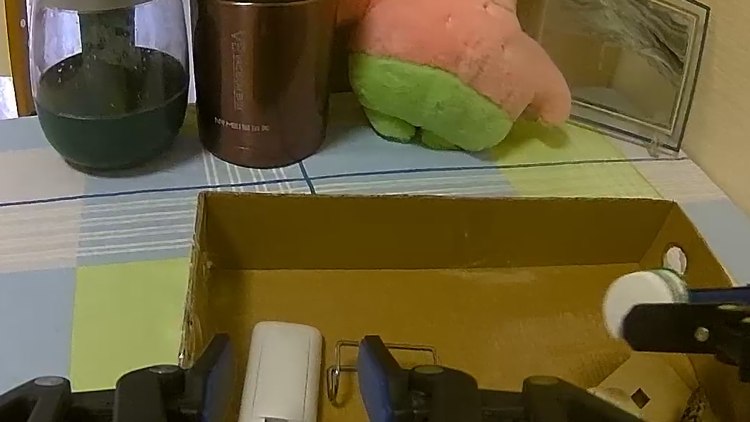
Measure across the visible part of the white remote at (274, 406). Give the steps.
Actual size: about 3.8 cm
Edges: (240, 404), (318, 410)
Apparent size = sqrt((318 - 240)^2 + (410 - 404)^2) = 78 px
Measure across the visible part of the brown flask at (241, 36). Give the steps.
Actual size: about 10.5 cm
Edges: (192, 36), (334, 36)
Apparent size = 334 - 192 = 142 px
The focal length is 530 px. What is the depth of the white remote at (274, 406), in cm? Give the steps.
Distance from the camera = focal length * actual size / apparent size = 530 * 3.8 / 78 = 25.8 cm
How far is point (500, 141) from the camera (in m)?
0.432
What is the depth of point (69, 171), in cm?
39.1
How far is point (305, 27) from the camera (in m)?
0.360
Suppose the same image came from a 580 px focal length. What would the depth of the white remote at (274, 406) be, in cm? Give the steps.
Distance from the camera = focal length * actual size / apparent size = 580 * 3.8 / 78 = 28.3 cm
